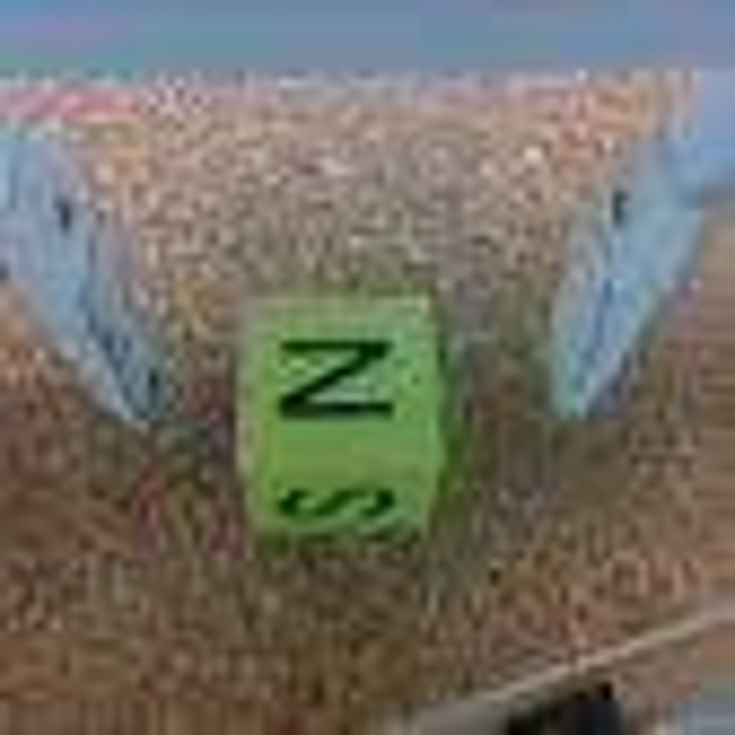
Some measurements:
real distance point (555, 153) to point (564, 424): 7.8 cm.
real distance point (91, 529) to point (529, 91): 15.7 cm.
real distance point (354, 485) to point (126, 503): 5.2 cm.
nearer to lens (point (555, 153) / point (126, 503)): Point (126, 503).
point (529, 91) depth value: 24.6 cm.
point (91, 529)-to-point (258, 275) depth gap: 3.2 cm.
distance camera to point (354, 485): 16.0 cm.
